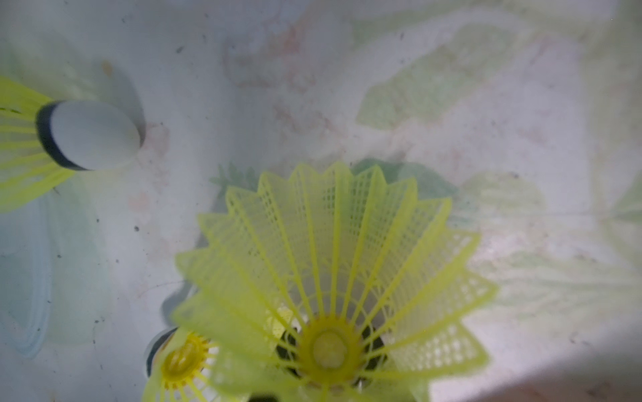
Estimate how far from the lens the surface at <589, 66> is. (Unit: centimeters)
Looking through the camera, the surface at <589, 66> is about 6.1 centimeters away.
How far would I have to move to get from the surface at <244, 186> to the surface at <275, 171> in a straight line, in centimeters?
The estimated distance from the surface at <275, 171> to the surface at <244, 186> is 1.6 centimeters.
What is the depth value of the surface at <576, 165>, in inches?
The camera sees the surface at <576, 165> at a depth of 2.6 inches.
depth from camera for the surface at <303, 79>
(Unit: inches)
The camera sees the surface at <303, 79> at a depth of 3.2 inches.
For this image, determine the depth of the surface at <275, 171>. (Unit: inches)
In camera coordinates, the surface at <275, 171> has a depth of 3.7 inches.
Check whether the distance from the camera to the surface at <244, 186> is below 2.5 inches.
No.
